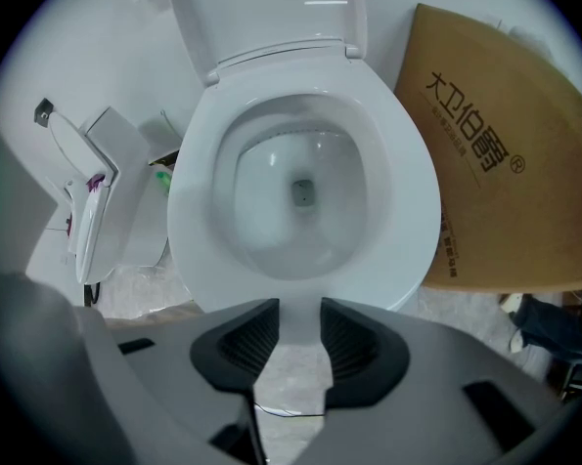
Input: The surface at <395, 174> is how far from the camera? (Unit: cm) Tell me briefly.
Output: The depth is 13.2 centimeters.
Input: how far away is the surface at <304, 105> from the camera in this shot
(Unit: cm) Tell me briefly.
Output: About 21.8 centimeters.
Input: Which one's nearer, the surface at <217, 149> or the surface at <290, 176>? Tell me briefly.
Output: The surface at <217, 149> is closer to the camera.
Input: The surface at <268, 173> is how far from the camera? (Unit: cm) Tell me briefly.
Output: I'd estimate 36.5 centimeters.
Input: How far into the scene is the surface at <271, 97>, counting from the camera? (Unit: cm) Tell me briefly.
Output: That's 20.1 centimeters.
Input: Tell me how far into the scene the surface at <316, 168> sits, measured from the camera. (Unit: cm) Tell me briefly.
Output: About 38.8 centimeters.
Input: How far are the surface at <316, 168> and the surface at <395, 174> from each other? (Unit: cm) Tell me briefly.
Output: I'd say 28.5 centimeters.
